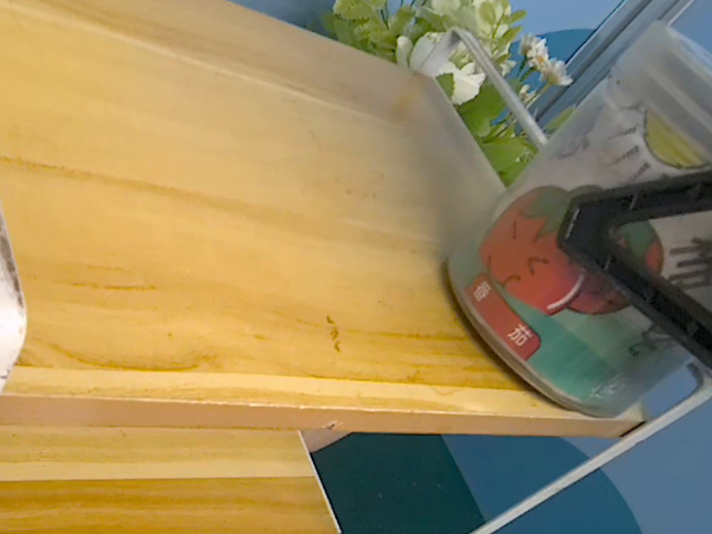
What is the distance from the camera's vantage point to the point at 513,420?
0.906ft

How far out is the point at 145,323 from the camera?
182 millimetres

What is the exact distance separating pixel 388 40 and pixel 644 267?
0.341m

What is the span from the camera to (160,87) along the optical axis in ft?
0.834

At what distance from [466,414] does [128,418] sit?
123 mm

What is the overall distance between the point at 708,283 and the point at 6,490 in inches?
10.67

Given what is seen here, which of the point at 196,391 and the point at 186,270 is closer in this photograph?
the point at 196,391

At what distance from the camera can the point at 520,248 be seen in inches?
11.09

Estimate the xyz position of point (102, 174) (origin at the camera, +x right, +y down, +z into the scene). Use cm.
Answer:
(-7.0, -2.5, 20.7)

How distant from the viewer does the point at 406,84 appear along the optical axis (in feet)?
1.309

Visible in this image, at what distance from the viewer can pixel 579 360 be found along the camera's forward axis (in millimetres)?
279

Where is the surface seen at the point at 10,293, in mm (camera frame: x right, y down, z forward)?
(-62, 3, 126)

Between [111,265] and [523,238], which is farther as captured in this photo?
[523,238]

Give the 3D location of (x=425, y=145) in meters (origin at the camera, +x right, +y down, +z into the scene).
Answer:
(0.025, -0.046, 0.367)

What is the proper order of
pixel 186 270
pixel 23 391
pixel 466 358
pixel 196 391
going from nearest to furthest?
pixel 23 391
pixel 196 391
pixel 186 270
pixel 466 358

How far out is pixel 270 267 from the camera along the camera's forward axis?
0.233 m

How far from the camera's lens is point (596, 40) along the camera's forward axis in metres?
0.868

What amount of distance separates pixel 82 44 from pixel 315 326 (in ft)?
0.368

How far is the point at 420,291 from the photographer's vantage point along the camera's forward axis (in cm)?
28.3

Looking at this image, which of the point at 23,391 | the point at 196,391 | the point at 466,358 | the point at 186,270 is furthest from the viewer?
the point at 466,358

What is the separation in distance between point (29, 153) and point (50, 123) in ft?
0.051

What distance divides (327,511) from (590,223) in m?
0.236
